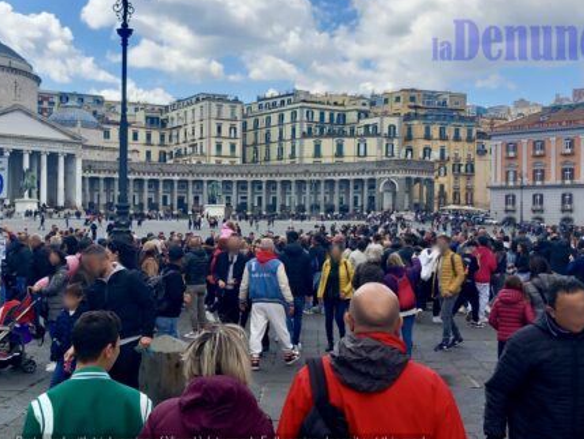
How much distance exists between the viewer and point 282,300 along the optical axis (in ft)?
32.2

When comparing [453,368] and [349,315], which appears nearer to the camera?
[349,315]

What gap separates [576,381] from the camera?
14.3ft

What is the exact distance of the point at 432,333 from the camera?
1314cm

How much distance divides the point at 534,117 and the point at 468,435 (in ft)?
210

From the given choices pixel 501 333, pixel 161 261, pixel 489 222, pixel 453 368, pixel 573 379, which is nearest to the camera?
pixel 573 379

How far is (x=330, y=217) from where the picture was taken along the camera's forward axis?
68.9m

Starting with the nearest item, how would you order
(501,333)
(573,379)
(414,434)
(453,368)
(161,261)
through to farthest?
1. (414,434)
2. (573,379)
3. (501,333)
4. (453,368)
5. (161,261)

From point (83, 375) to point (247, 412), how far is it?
38.0 inches

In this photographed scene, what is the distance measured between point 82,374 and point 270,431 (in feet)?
3.40

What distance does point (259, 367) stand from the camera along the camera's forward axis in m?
9.94

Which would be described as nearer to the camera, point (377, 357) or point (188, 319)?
point (377, 357)

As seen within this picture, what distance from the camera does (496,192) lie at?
2670 inches

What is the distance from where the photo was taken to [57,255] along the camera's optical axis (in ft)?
37.2

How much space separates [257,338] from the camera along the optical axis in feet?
31.9

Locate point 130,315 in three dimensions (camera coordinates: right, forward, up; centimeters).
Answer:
(-139, 633, -82)

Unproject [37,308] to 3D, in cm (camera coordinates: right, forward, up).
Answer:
(-349, 1002, -123)

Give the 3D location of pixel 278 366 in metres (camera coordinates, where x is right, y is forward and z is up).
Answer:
(-0.19, 10.14, -1.98)

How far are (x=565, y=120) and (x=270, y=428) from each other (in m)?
65.0

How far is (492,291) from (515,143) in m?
53.9

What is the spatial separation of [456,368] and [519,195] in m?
58.8

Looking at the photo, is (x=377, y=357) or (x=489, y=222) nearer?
(x=377, y=357)

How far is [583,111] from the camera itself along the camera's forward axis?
64.6m
